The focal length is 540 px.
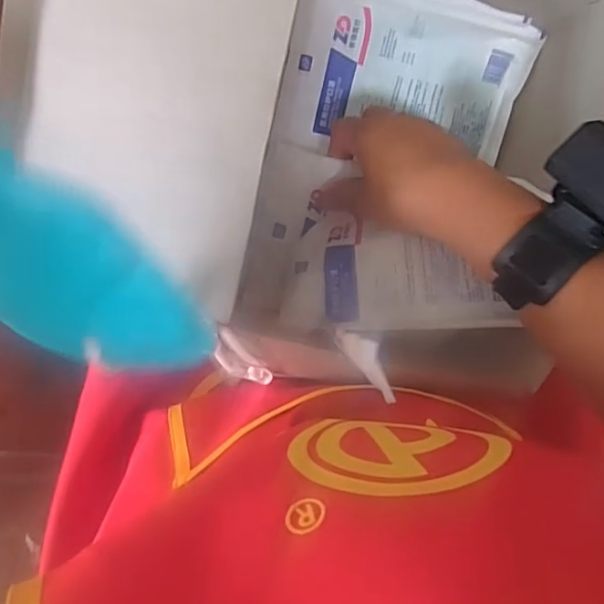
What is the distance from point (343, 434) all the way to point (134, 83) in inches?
9.35

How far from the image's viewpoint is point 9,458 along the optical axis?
458mm

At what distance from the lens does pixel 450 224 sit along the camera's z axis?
0.327m

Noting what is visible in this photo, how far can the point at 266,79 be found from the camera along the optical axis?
0.296 m

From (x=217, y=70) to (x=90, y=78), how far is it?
0.278 feet

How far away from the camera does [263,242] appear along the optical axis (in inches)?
17.17

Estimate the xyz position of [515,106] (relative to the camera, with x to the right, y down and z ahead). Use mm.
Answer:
(176, -161, 456)

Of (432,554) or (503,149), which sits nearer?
(432,554)

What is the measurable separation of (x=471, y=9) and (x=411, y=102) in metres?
0.077

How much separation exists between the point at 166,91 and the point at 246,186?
7.5 cm

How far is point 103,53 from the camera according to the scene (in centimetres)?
33.0

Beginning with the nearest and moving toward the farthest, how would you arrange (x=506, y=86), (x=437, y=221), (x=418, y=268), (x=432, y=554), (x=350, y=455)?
(x=432, y=554) → (x=350, y=455) → (x=437, y=221) → (x=418, y=268) → (x=506, y=86)

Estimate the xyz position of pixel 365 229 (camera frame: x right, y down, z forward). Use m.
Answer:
(0.045, -0.052, 0.391)

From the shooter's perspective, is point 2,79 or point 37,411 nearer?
point 2,79

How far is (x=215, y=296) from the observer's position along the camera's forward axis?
0.308m

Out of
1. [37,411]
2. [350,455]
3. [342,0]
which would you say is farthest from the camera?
[37,411]

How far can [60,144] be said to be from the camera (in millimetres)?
347

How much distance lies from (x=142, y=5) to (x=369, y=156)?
0.530ft

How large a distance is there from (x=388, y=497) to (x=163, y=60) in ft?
0.886

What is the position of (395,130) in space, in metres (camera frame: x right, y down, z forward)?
(0.058, -0.106, 0.341)

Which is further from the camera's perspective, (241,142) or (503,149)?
(503,149)

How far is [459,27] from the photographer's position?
0.423m

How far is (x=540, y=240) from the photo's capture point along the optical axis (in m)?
0.292
